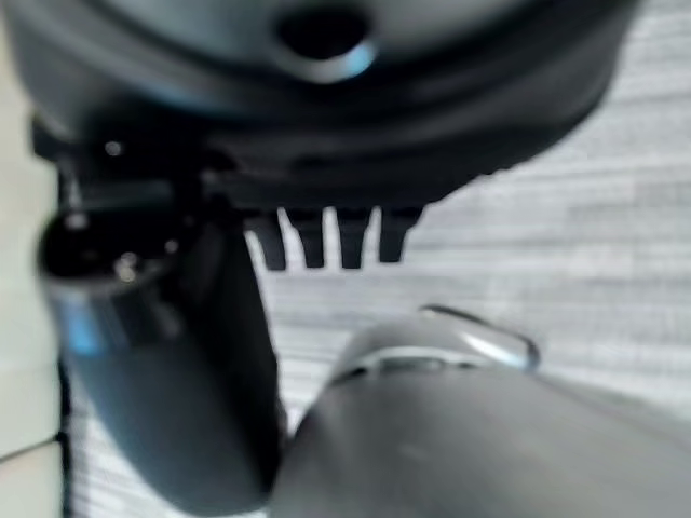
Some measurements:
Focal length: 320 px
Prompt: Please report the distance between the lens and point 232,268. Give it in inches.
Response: Roughly 2.7 in

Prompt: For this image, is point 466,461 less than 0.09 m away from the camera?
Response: No

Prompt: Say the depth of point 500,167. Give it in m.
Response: Roughly 0.071 m

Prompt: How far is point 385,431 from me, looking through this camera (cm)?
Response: Roughly 9.8 cm

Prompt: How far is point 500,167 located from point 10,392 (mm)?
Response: Roughly 1078 mm

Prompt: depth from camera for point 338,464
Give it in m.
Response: Roughly 0.091 m

